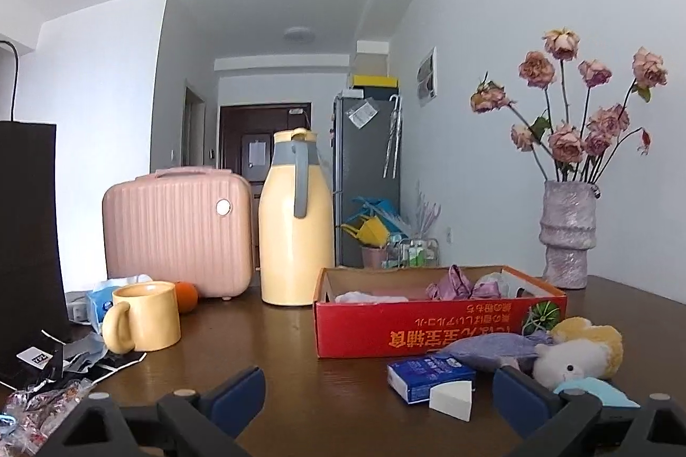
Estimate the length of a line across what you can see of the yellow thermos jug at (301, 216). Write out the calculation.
Physical size ~ 13.3 cm
Opposite edges: (259, 218), (333, 216)
Size in the image = sqrt((333 - 259)**2 + (218 - 216)**2) = 74 px
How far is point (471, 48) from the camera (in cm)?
173.1
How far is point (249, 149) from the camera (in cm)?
466.5
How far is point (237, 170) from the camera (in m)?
4.682
